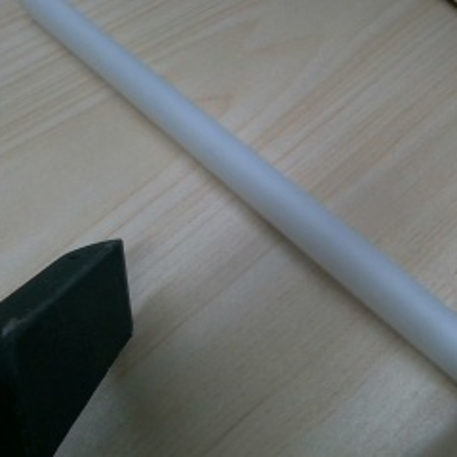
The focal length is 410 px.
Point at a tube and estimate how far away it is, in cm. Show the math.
Position in the image: (301, 214)
Endpoints: (307, 254), (337, 217)
Size in the image = √((337 - 307)² + (254 - 217)²) = 48 px
Real size ≈ 1.3 cm
Depth = focal length · real size / size in the image = 410 · 1.3 / 48 = 11.1 cm
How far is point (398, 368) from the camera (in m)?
0.10
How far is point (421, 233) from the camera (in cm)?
11.1
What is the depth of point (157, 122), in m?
0.13
